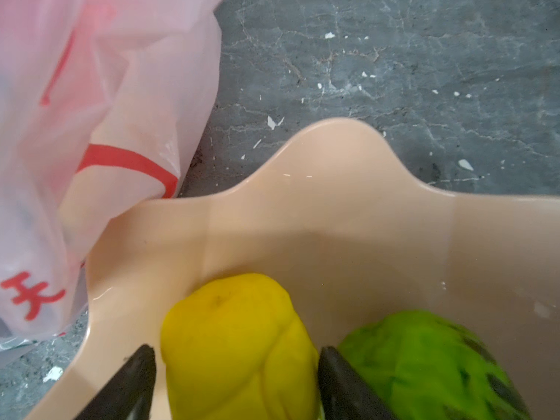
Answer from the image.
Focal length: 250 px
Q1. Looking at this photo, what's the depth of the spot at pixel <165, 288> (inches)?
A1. Approx. 4.1 in

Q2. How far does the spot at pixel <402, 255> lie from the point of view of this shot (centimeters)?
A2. Approx. 13.3 cm

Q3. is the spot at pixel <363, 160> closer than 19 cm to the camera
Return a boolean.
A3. True

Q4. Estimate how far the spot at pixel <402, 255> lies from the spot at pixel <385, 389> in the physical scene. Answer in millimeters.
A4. Approx. 64 mm

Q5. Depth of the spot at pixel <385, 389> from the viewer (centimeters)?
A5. Approx. 8.5 cm

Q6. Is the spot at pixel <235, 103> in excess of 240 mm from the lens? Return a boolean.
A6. False

